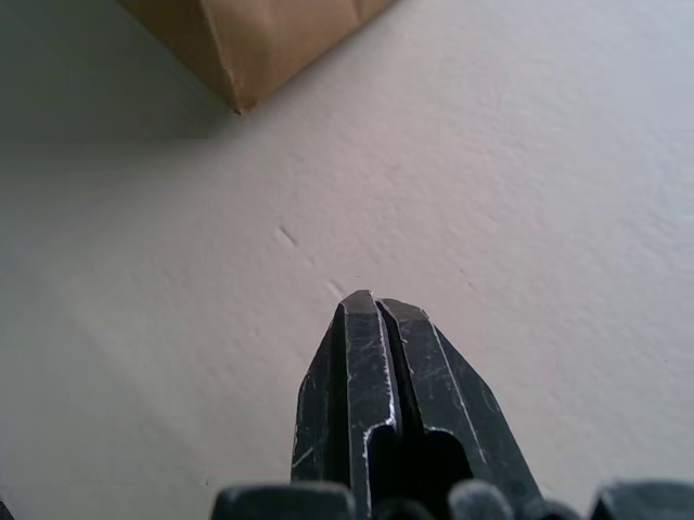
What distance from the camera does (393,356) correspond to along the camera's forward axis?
0.233ft

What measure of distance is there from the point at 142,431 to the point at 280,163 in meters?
0.098

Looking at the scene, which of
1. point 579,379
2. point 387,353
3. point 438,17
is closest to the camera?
point 387,353

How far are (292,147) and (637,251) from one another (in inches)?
4.76

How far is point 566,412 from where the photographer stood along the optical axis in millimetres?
121

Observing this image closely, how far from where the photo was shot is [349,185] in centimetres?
15.1

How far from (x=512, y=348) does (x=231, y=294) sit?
0.089m

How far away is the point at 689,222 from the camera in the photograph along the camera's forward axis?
0.138 m

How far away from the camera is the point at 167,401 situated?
0.127 metres

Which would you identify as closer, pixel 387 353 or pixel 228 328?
pixel 387 353

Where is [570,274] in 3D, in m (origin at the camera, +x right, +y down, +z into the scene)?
(0.073, 0.005, 0.135)

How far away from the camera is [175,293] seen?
14.0 centimetres

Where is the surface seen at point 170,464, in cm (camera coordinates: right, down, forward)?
(-4.8, 5.8, 12.0)

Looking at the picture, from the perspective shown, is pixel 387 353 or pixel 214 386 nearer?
pixel 387 353

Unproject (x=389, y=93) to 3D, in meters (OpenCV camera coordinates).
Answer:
(0.018, -0.063, 0.162)

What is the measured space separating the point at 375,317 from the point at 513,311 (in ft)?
0.237

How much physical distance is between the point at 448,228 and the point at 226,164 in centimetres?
8.2

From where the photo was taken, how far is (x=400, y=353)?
0.229ft

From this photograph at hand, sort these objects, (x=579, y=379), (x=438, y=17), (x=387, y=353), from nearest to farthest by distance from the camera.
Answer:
1. (x=387, y=353)
2. (x=579, y=379)
3. (x=438, y=17)

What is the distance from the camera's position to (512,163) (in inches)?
5.90

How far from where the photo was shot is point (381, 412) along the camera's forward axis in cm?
6.0

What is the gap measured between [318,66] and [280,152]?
4.0cm
